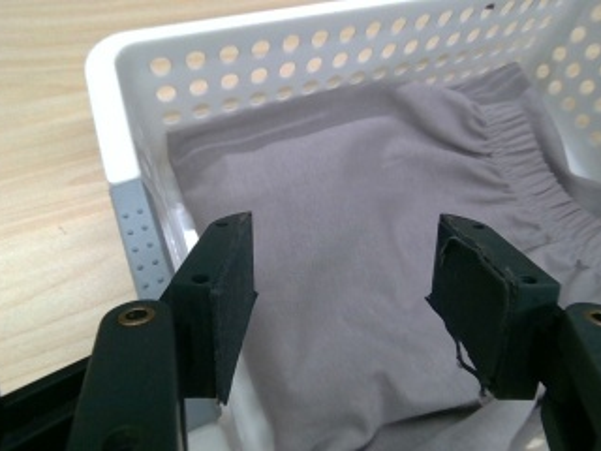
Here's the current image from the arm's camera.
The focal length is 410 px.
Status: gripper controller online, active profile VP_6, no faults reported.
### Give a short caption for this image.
Gripper above a laundry-filled basket

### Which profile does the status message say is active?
VP_6

### In this picture, how far from the camera is the white perforated plastic basket near 139,64 in millimeters? Roughly is fine. Digits only.
165

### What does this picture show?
A black two-fingered gripper is held over a white plastic basket with grey fabric inside.

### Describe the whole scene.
A white basket with round holes in its sides sits on a light wood-grain surface. Grey cloth with a gathered, elastic-looking band lies inside it. Two black gripper fingers reach in from the lower part of the view, spread apart.

